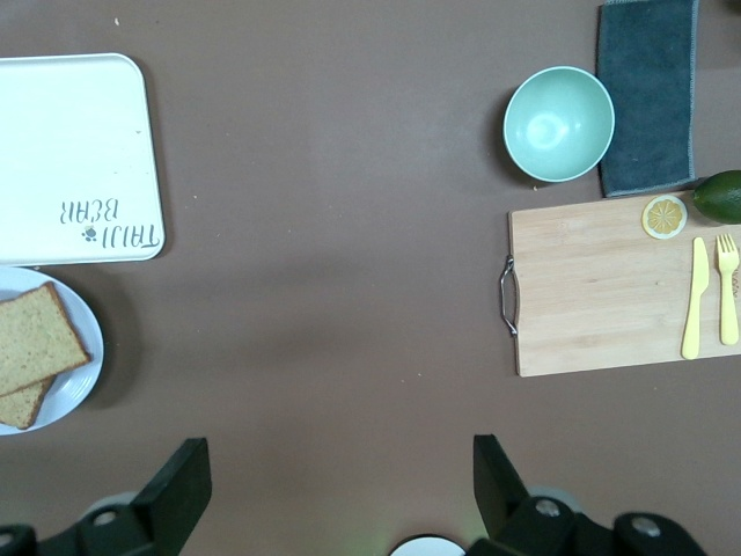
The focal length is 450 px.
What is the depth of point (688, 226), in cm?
59.4
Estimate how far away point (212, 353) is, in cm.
64.3
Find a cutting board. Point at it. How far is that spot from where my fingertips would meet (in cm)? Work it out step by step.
Where the fingertips would meet: at (343, 443), depth ≈ 16.4 cm
Cutting board: at (602, 290), depth ≈ 61.1 cm
Forward = object depth − fingertip depth = 61.1 − 16.4 = 44.7 cm
Right of the fingertips ≈ 32.5 cm
Down from the fingertips ≈ -4.6 cm
Total distance = √(forward² + right² + down²) = √(44.7² + 32.5² + (-4.6)²) = 55.5 cm
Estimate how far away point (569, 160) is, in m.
0.567
